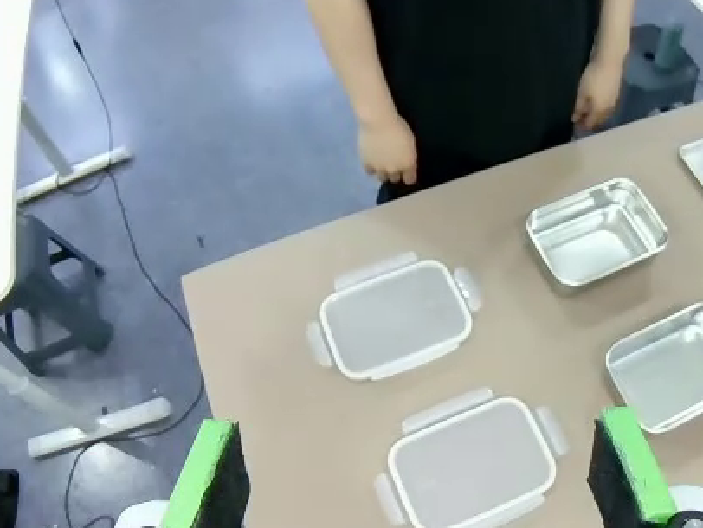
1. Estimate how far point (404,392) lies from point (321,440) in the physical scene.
About 12.2 cm.
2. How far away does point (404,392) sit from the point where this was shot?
Roughly 78.7 cm.
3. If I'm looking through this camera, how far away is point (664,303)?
It's roughly 79.7 cm from the lens.
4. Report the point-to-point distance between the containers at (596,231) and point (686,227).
They're about 14.6 cm apart.
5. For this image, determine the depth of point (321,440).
Point (321,440) sits about 76.9 cm away.
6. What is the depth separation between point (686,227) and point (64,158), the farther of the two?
It's 129.1 cm deeper.
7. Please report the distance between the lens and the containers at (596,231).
Somewhere near 86.6 cm.
